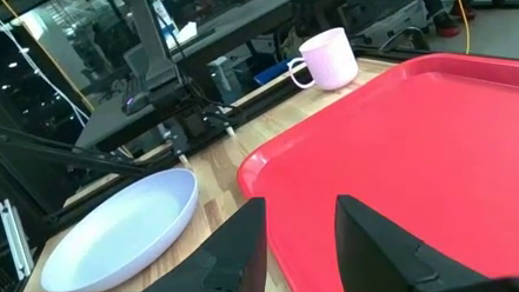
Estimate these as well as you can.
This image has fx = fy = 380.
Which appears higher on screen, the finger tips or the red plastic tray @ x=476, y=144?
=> In the picture, the red plastic tray @ x=476, y=144 appears higher than the finger tips.
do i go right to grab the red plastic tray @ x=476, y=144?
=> Yep
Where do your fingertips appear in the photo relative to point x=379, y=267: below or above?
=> The fingertips appear above point x=379, y=267 in the photo.
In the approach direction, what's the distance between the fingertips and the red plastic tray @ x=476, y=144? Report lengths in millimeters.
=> Around 270 mm to go.
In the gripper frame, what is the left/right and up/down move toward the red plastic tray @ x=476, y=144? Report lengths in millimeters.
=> It's 209 mm right and 80 mm down.
